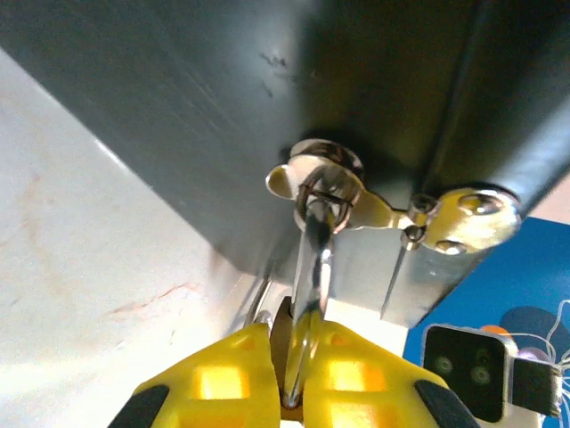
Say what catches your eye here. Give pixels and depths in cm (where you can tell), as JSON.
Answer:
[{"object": "painted box", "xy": [223, 107]}, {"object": "shackle", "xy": [312, 259], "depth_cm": 6.2}]

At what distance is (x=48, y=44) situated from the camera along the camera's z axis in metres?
0.055

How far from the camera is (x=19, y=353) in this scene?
2.88 inches

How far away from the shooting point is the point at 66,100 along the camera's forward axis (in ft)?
0.225

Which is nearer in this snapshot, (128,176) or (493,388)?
(128,176)

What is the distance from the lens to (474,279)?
0.599 m

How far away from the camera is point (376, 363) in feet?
0.229

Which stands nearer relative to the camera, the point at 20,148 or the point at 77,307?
the point at 20,148

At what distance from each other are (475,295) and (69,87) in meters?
0.659

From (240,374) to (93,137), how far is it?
61 mm

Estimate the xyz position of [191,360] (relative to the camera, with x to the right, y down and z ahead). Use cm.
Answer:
(-2.0, 3.1, 7.2)

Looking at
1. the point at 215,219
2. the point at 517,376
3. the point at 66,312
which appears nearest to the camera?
the point at 66,312

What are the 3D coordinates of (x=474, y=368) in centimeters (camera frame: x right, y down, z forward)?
(9.9, 8.2, 18.2)

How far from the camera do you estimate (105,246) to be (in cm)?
8.9

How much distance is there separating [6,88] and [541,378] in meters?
0.228

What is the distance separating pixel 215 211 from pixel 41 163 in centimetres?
4.7

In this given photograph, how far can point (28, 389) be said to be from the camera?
0.253 feet

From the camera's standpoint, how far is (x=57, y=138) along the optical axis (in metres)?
0.071
